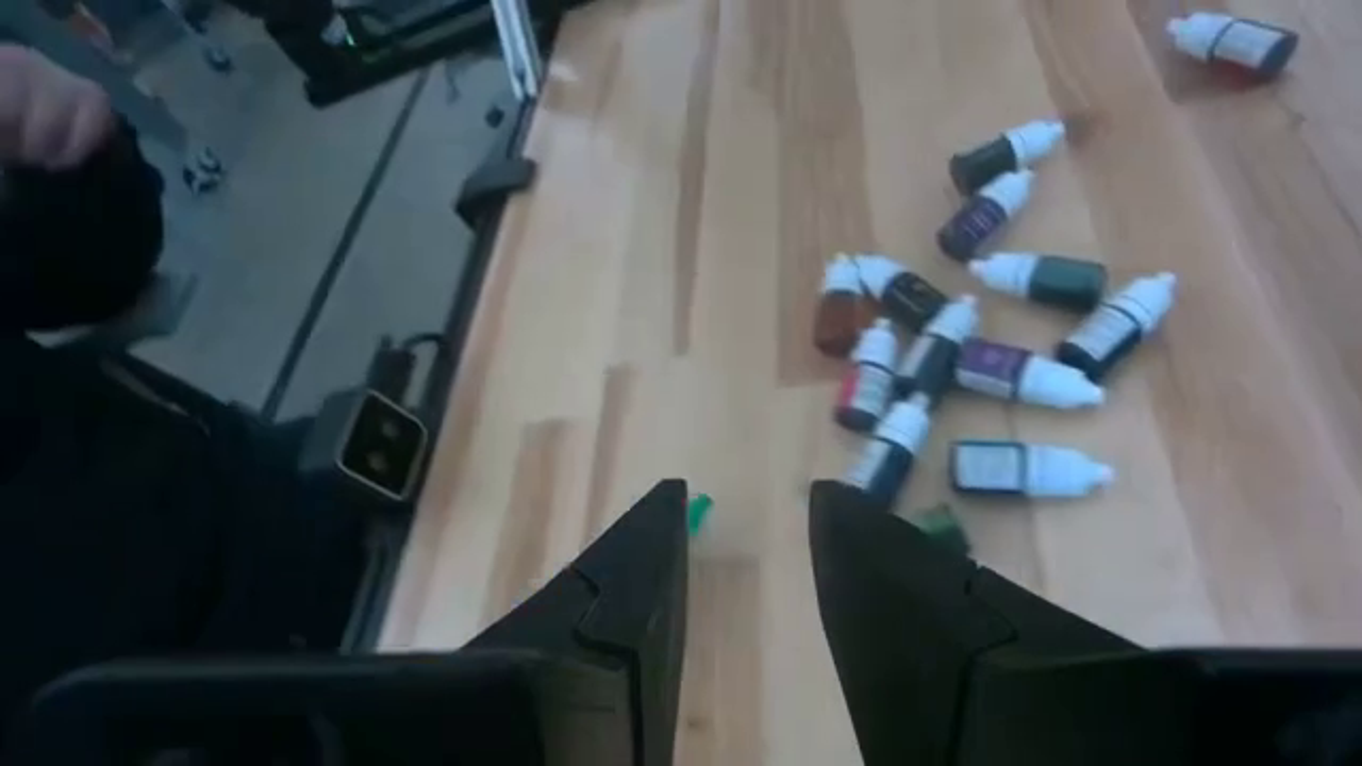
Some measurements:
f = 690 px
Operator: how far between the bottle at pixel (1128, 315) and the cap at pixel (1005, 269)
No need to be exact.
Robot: That's roughly 2 inches.
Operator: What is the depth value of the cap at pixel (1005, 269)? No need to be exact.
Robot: 11 inches.
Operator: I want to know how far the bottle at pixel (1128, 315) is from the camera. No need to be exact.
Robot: Its depth is about 9 inches.
